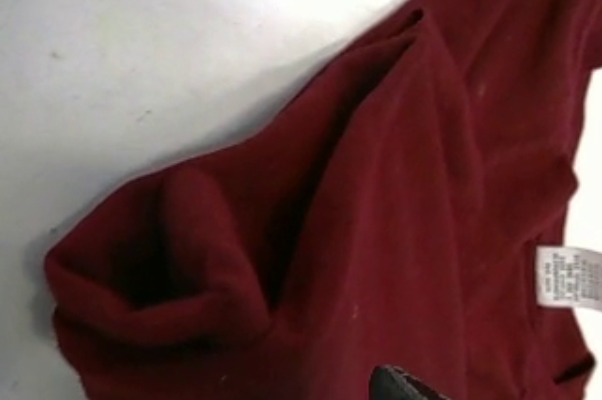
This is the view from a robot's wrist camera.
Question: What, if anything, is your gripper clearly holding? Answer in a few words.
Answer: Nothing that can be clearly seen.

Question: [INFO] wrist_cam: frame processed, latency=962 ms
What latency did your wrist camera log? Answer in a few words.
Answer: 962 ms

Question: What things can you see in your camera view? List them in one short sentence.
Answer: I can see crumpled dark red fabric with a white printed label, a pale surface beneath it, and a dark object at the bottom edge.

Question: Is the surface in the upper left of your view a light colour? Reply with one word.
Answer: Yes

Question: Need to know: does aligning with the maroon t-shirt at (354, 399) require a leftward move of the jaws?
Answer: No

